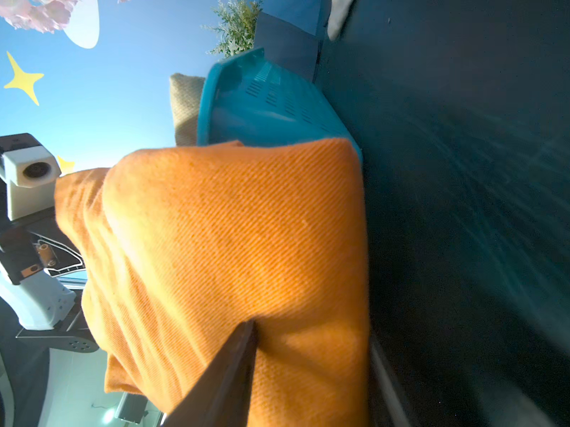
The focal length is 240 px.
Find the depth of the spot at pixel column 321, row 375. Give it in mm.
about 83mm
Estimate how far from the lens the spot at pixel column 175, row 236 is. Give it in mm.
about 98mm
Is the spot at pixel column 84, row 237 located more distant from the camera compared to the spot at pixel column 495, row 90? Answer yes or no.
yes
